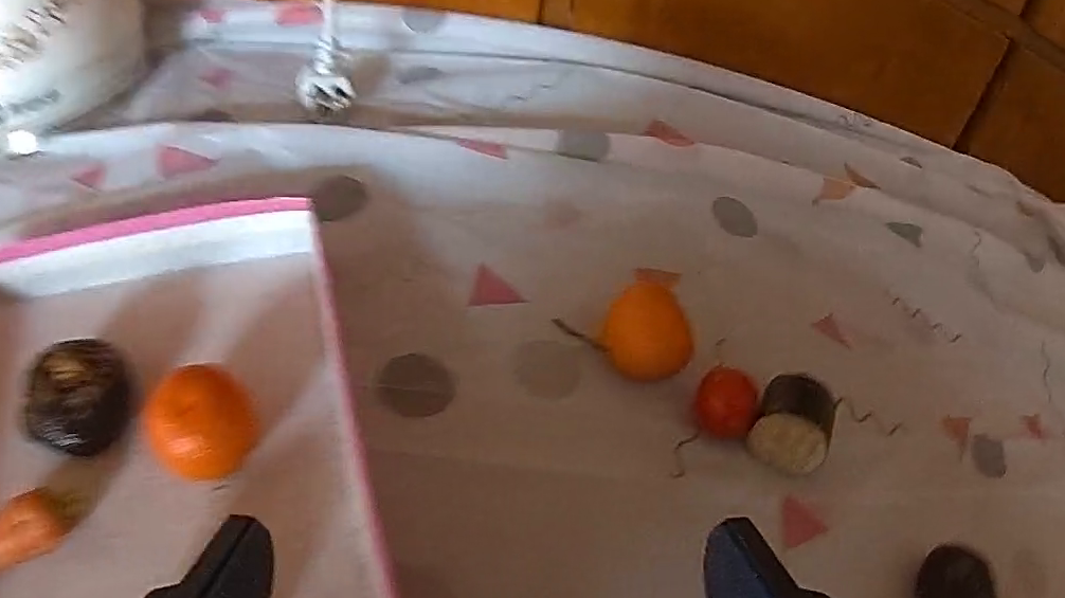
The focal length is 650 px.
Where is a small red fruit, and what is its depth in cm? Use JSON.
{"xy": [724, 402], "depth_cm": 25.0}
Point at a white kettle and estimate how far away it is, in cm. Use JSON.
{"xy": [36, 15], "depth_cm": 27.6}
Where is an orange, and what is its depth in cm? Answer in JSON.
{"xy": [201, 421], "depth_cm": 19.3}
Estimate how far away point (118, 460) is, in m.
0.211
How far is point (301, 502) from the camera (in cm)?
21.3
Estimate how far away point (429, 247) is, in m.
0.304
